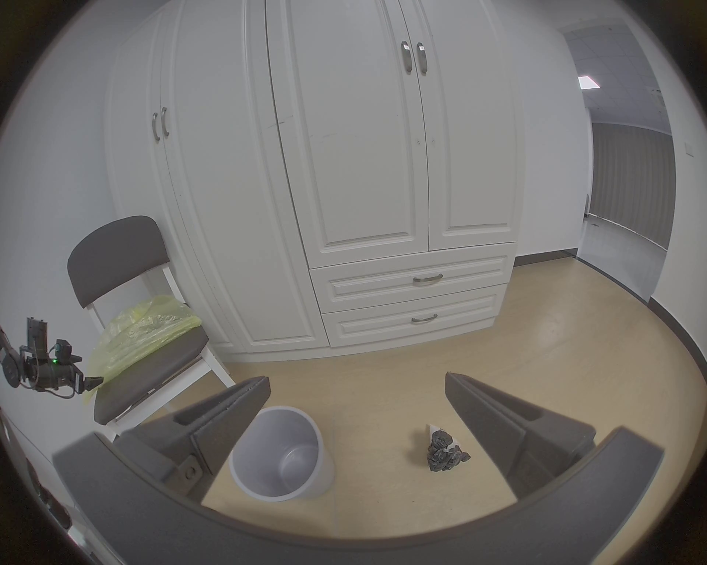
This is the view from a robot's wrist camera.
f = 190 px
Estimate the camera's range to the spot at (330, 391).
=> 26.8 inches
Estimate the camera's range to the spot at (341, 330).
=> 29.3 inches
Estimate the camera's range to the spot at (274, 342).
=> 30.1 inches
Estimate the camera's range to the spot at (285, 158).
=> 17.6 inches
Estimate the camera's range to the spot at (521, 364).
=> 23.8 inches
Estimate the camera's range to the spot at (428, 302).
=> 27.8 inches
